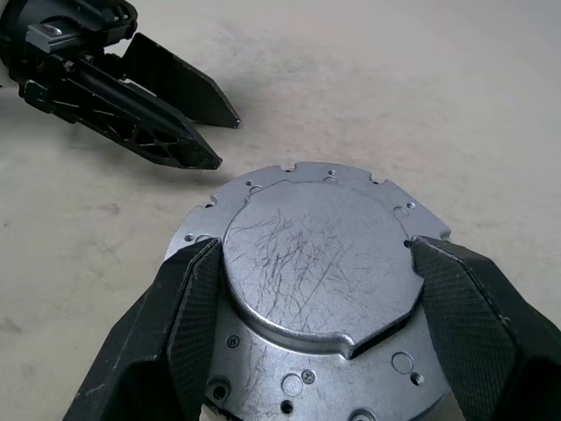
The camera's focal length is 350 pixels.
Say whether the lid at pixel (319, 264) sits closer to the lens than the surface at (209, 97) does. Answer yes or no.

Yes.

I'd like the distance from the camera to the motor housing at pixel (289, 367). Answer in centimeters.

8.1 cm.

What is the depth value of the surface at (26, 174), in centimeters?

17.7 cm.

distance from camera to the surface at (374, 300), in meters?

0.089 m.

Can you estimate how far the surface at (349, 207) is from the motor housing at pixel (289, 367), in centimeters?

5.4 cm.

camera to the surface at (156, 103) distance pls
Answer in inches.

6.0 in.

